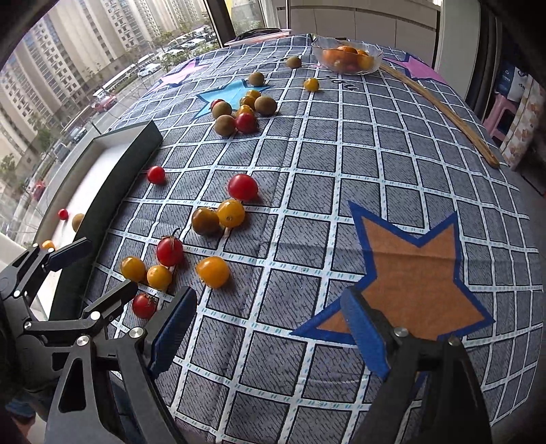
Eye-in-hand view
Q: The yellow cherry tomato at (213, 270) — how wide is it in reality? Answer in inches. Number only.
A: 0.8
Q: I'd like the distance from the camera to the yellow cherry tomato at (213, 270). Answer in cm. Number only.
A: 13.4
